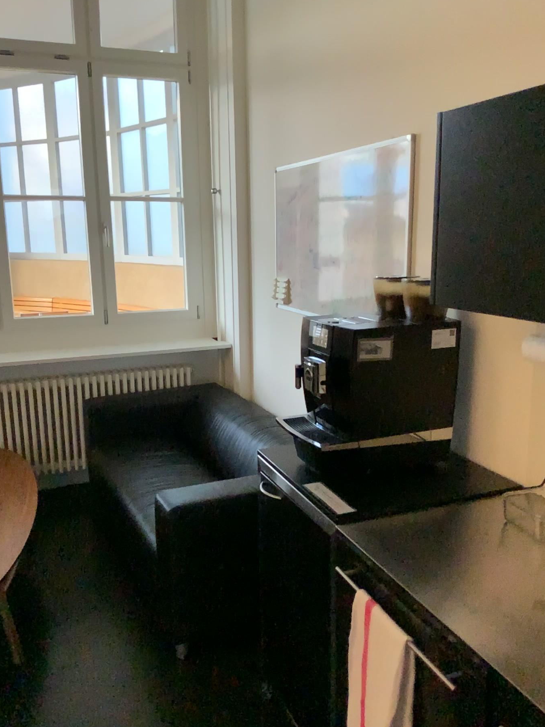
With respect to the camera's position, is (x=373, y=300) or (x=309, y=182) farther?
(x=309, y=182)

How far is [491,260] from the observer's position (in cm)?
135

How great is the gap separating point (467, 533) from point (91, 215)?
3.23 m

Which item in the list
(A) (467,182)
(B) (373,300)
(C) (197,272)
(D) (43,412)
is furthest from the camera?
(C) (197,272)

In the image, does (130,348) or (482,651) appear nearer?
(482,651)

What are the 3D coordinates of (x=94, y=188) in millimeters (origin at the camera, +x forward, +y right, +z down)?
(3972, -1105, -1088)

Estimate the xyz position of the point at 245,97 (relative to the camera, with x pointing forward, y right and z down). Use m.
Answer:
(3.52, -0.15, -1.47)

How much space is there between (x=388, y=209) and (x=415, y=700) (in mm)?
1614

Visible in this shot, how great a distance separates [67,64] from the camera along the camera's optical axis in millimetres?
3783

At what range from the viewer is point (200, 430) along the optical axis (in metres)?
3.72

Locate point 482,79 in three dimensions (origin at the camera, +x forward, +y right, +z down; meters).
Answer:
(1.82, 0.59, -0.81)

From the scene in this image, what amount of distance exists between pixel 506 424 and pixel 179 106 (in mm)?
3267

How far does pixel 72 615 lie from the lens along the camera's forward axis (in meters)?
2.75

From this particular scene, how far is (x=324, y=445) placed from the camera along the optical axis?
188 cm

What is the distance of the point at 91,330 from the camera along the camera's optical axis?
13.5 feet

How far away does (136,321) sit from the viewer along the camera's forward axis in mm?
4273

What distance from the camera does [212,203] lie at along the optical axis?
4087mm

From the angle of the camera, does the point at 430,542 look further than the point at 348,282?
No

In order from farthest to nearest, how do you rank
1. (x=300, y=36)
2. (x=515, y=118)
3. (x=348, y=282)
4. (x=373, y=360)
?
(x=300, y=36) > (x=348, y=282) > (x=373, y=360) > (x=515, y=118)

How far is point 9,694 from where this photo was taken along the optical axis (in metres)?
2.30

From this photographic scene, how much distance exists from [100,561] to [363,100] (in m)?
2.45

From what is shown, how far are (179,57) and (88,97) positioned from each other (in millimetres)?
667

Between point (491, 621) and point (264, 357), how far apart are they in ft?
8.09
